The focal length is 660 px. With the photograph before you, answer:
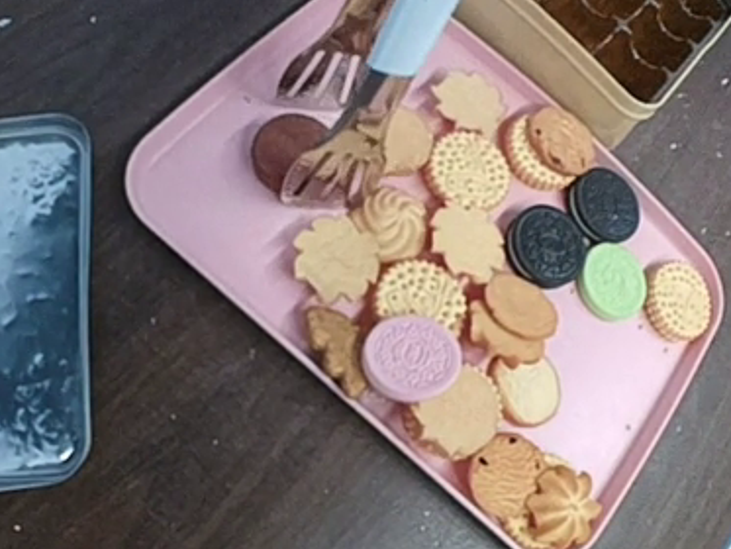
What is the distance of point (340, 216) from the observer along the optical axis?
33.0 centimetres

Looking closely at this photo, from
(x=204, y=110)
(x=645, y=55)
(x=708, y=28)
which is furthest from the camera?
(x=708, y=28)

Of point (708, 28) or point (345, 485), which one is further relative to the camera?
point (708, 28)

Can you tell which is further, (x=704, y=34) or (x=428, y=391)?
(x=704, y=34)

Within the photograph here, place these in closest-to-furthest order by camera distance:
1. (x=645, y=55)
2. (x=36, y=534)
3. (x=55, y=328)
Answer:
1. (x=36, y=534)
2. (x=55, y=328)
3. (x=645, y=55)

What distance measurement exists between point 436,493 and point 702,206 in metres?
0.266

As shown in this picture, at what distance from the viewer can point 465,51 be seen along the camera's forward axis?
0.388 metres

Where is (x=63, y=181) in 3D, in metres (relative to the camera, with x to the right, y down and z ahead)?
(-0.150, -0.050, 0.307)

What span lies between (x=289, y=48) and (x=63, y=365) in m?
0.212

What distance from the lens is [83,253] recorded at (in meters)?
0.299

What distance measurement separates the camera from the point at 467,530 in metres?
0.305

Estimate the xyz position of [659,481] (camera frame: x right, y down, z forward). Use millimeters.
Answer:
(170, 112, 340)

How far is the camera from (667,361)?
361 mm

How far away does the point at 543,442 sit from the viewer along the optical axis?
32.5 cm

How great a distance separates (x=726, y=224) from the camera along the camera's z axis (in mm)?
409

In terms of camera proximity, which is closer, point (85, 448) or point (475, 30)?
point (85, 448)

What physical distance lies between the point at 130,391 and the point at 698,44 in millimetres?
400

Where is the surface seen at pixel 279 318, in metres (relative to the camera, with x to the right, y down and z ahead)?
(-0.041, 0.021, 0.310)

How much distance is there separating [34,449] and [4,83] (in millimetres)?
202

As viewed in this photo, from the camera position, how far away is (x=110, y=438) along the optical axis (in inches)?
10.97

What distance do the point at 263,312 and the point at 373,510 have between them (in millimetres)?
108

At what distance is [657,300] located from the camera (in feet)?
1.177

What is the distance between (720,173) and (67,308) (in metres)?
0.424
